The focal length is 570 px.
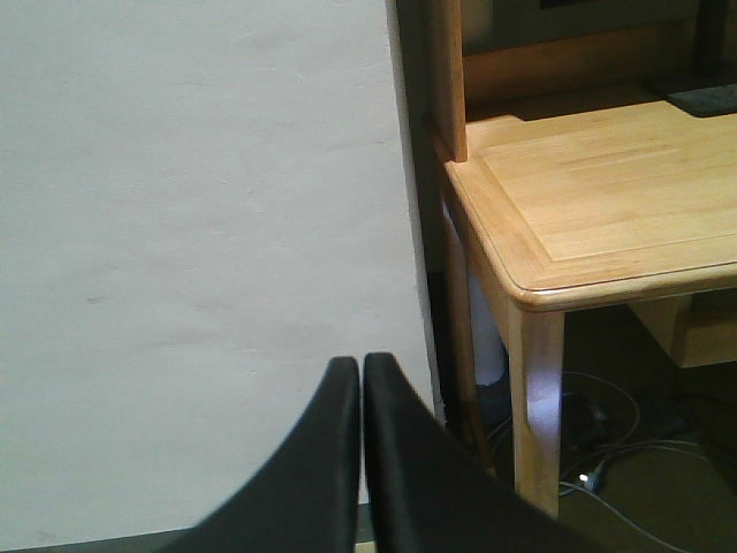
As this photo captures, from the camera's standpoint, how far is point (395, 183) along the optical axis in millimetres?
734

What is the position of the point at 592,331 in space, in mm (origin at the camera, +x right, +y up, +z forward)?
(641, -217, 1566)

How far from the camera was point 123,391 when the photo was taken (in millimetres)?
884

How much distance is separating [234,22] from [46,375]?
0.595 m

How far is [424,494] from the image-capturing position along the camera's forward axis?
69 mm

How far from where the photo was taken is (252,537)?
60 mm

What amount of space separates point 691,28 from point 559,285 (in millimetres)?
627

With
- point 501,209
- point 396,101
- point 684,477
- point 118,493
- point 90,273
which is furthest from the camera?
point 684,477

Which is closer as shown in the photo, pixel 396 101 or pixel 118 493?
pixel 396 101

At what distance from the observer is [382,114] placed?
690 mm

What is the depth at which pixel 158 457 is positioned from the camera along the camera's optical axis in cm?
95.6

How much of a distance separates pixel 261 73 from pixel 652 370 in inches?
48.60

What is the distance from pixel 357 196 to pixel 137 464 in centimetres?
60.5

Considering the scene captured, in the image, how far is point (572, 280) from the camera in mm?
476

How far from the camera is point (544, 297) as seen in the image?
18.53 inches

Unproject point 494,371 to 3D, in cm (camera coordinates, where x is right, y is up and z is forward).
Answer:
(30.6, -26.7, 127.3)

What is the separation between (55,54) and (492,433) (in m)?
1.073

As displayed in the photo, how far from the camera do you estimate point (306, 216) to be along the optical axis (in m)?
0.752

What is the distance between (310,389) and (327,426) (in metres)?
0.838

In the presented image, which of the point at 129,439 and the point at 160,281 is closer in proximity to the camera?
the point at 160,281

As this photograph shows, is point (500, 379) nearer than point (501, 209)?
No

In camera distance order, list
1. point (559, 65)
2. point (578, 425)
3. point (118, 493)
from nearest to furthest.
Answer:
1. point (559, 65)
2. point (118, 493)
3. point (578, 425)

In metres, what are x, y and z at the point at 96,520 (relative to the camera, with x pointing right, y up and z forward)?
(-0.464, -0.477, 1.023)
